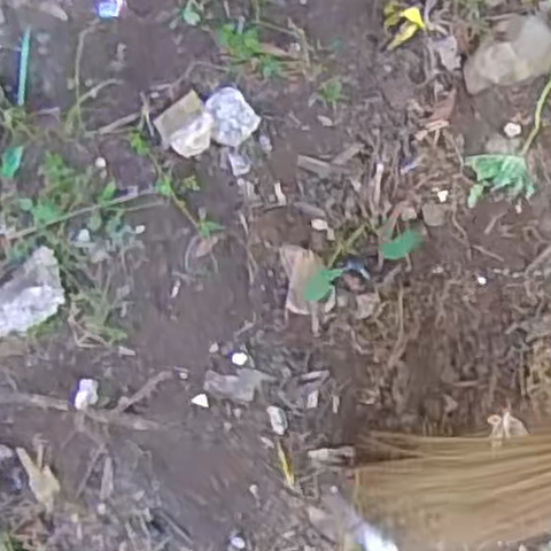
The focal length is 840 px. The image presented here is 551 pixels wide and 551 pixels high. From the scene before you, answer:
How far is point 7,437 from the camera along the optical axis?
1242mm

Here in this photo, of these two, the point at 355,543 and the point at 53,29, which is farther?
the point at 53,29

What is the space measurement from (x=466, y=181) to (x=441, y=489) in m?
0.559

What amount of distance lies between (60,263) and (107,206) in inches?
4.26

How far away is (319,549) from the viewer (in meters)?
1.149

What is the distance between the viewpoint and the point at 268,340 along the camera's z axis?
4.152 feet

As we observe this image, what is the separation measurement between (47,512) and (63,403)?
0.150 m

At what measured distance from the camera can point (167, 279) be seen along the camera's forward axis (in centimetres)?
127.4

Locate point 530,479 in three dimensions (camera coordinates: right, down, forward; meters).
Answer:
(0.238, 0.190, 0.765)

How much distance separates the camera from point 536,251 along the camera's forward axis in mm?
1246

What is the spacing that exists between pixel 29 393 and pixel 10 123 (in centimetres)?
39.0

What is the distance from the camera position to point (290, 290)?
1263mm

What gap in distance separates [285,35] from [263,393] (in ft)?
1.874

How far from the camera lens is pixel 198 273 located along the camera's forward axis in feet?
4.174

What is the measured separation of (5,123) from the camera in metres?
1.256

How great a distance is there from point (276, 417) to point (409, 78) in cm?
59.9

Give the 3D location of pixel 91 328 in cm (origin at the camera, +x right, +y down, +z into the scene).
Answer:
(-26.7, 7.7, 126.5)

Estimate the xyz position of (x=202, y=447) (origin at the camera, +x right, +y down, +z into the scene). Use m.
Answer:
(-0.101, 0.243, 1.216)

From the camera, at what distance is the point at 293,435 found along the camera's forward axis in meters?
1.198
